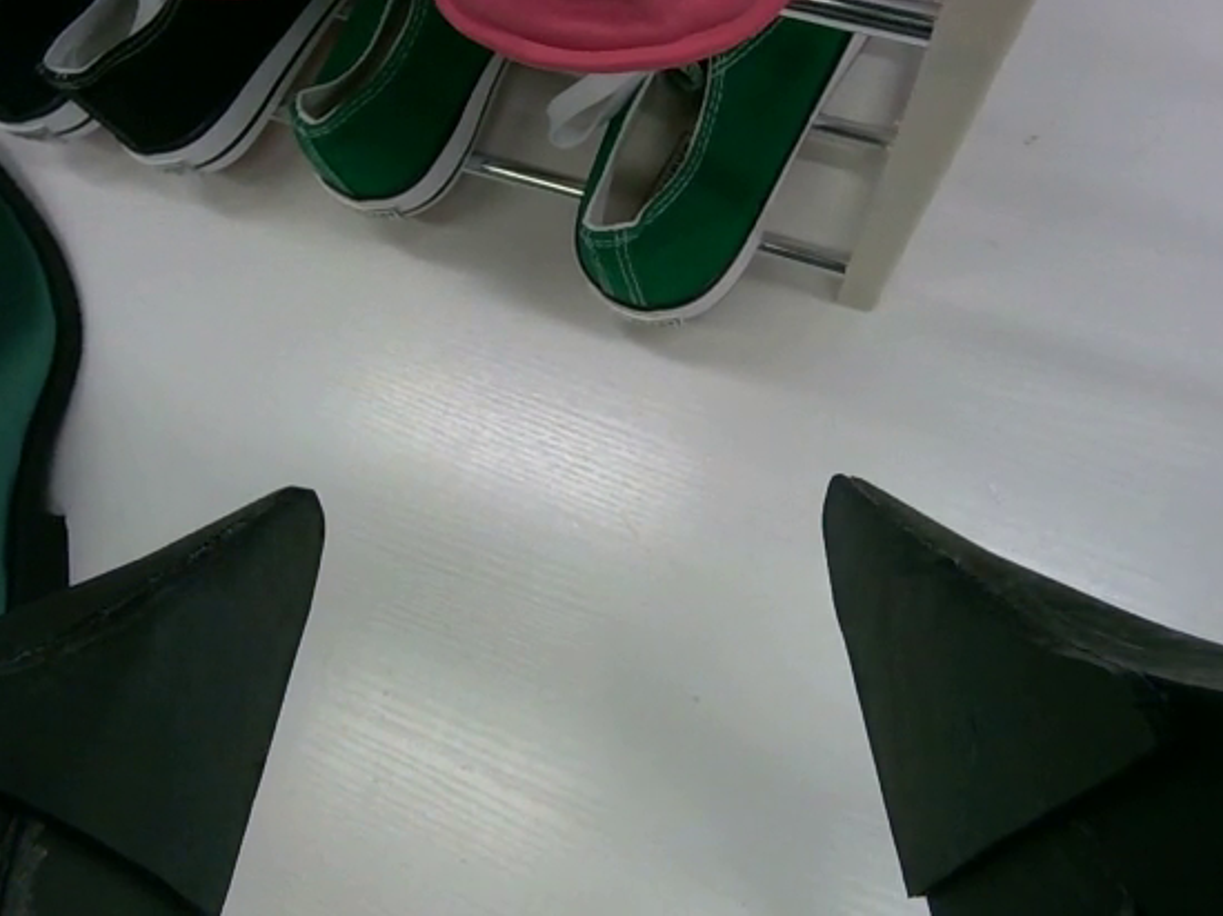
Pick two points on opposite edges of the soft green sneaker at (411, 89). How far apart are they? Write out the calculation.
Actual span ≈ 6.4 cm
Opposite edges: (335, 47), (477, 127)
Span in the image = √((477 - 335)² + (127 - 47)²) = 163 px
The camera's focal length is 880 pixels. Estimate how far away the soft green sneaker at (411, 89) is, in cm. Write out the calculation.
Distance from the camera = focal length × actual span / span in the image = 880 × 6.4 / 163 = 34.6 cm
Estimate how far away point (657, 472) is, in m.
0.373
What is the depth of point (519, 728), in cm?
36.0
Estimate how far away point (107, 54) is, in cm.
33.8
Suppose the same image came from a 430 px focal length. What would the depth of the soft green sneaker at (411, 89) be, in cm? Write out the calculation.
Distance from the camera = focal length × actual span / span in the image = 430 × 6.4 / 163 = 16.9 cm
